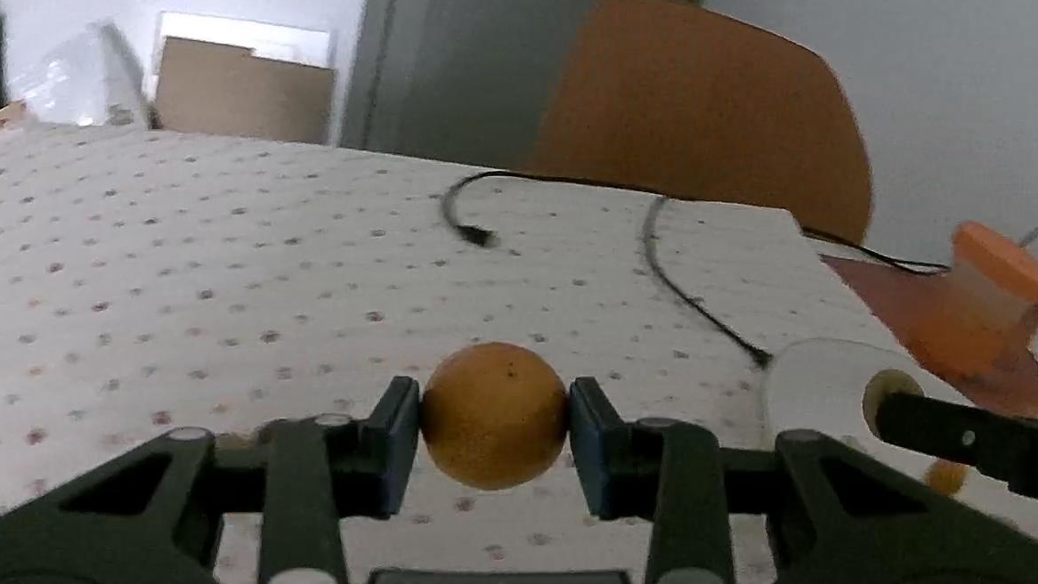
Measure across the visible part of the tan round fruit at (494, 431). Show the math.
True size ≈ 3.4 cm
Edge pixels: (494, 343), (494, 489)
Apparent size = 489 - 343 = 146 px
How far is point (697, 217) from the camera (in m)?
0.554
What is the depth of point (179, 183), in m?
0.398
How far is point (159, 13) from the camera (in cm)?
143.7
